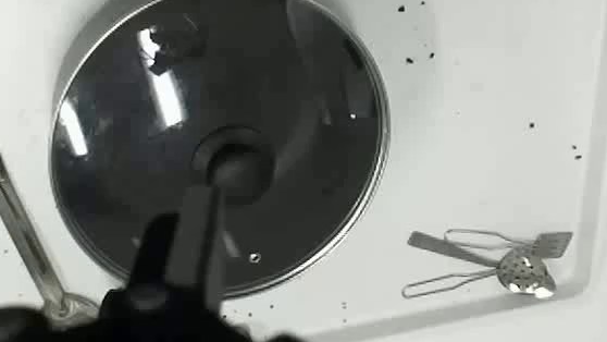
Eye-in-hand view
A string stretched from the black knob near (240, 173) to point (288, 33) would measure 10.9 cm.
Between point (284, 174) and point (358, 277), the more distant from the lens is point (358, 277).
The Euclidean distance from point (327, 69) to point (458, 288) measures 33.9 cm.
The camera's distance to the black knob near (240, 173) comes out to 58.5 cm.
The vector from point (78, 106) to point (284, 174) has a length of 16.2 cm.
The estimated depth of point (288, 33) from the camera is 58.4 cm.
